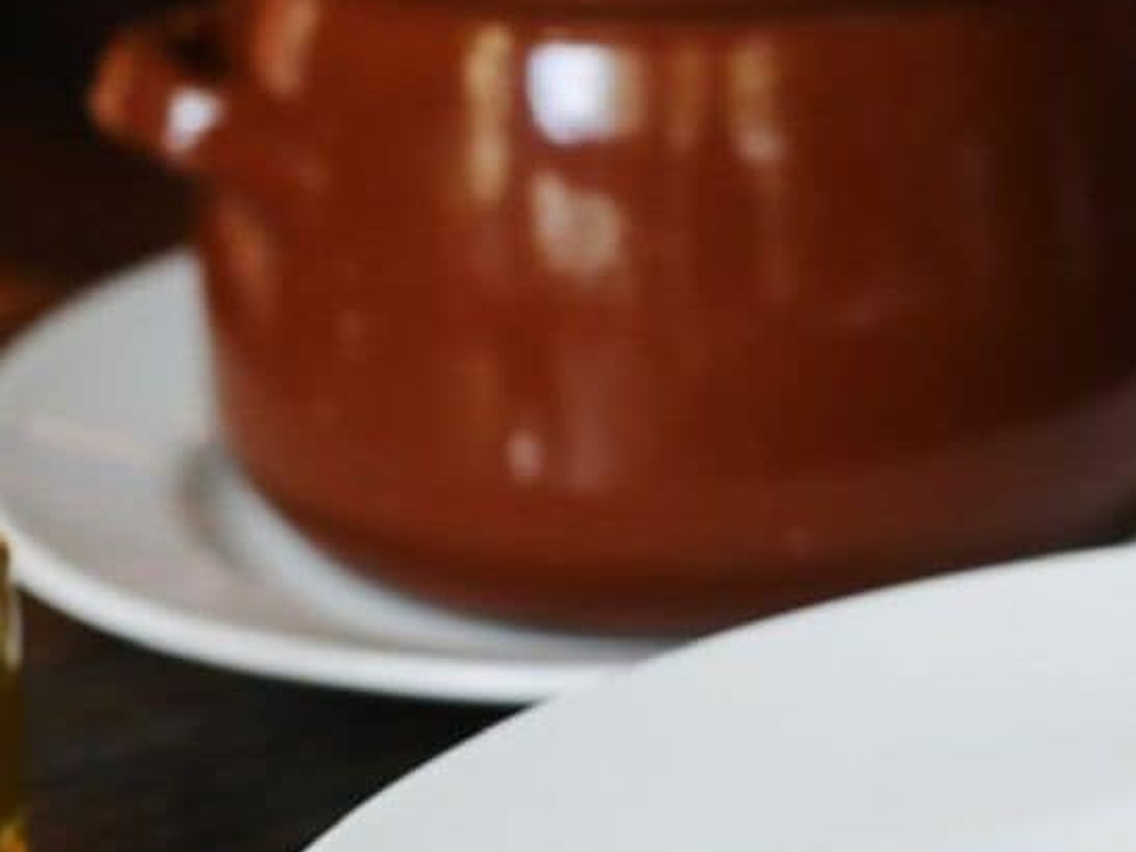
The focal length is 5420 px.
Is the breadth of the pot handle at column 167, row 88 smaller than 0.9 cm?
No.
